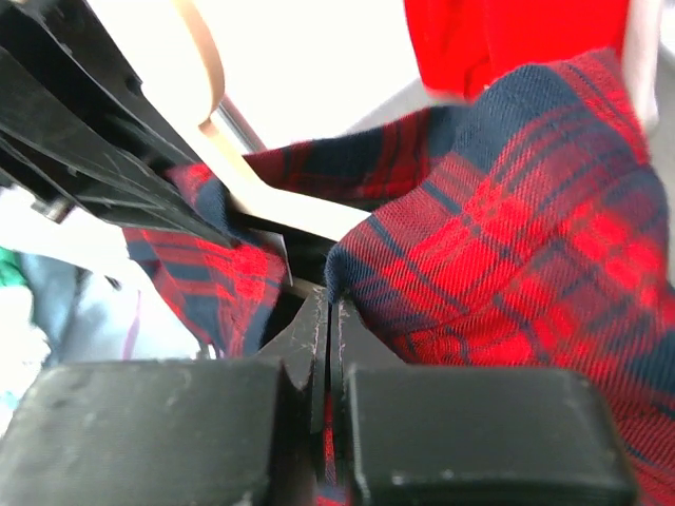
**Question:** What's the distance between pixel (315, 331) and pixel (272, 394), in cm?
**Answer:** In the real scene, pixel (315, 331) and pixel (272, 394) are separated by 6.7 centimetres, point to point.

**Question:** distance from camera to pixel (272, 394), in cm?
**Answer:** Pixel (272, 394) appears at a camera distance of 3.6 centimetres.

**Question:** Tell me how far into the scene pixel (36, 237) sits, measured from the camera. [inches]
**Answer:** The camera is separated from pixel (36, 237) by 16.6 inches.

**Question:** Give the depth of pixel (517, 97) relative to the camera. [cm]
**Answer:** Pixel (517, 97) is at a depth of 11.8 centimetres.

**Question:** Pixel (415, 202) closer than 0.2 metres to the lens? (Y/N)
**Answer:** Y

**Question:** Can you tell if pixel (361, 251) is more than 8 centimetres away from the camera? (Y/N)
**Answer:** Y

